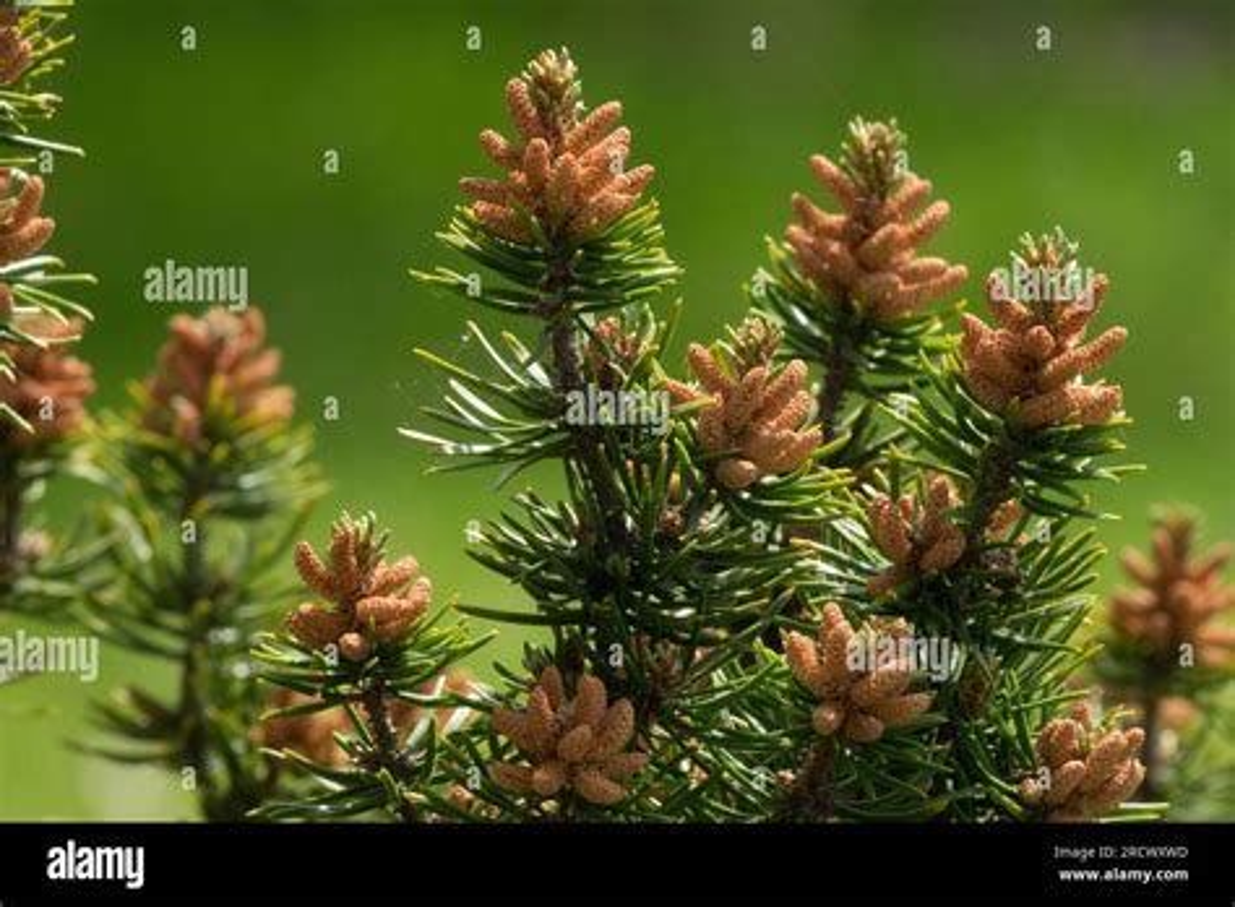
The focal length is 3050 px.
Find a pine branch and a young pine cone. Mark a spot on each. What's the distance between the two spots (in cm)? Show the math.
Pine branch: at (199, 551), depth ≈ 67.4 cm
Young pine cone: at (874, 228), depth ≈ 57.4 cm
Difference across the image ≈ 15.4 cm
Depth difference = 67.4 - 57.4 = 10.0 cm
Straight-line distance = √(difference across the image² + depth difference²) = √(15.4² + 10.0²) = 18.4 cm
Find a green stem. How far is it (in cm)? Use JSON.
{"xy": [386, 741], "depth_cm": 54.4}
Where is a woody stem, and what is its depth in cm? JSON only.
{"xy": [194, 639], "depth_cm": 66.8}
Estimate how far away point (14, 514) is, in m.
0.657
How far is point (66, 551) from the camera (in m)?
0.668
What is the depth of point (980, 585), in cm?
53.8
